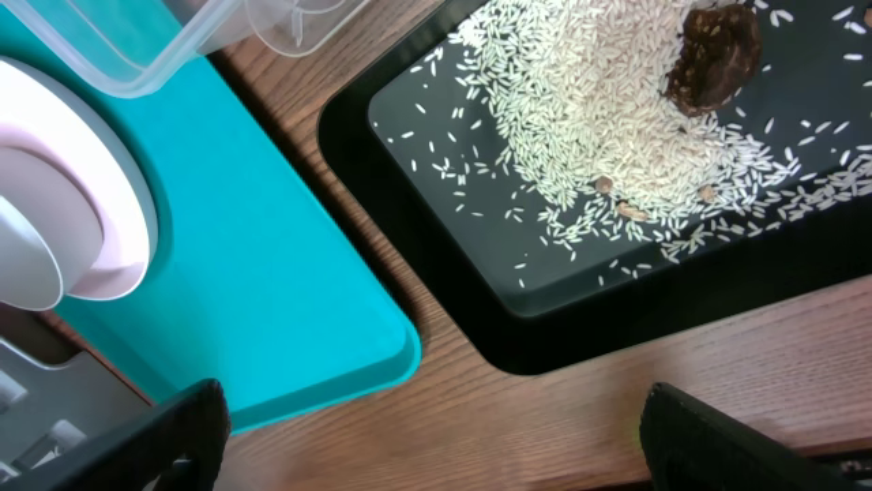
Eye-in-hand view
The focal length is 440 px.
Operator: The teal tray at (262, 311), left or right of the fingertips, and how much in mm? Answer in JSON. Use signs: + is left.
Robot: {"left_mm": 133}
Operator: What is the forward (approach-axis) distance from the jaw tips to the teal tray at (262, 311) in mm? Answer in JSON.
Robot: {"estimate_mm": 217}
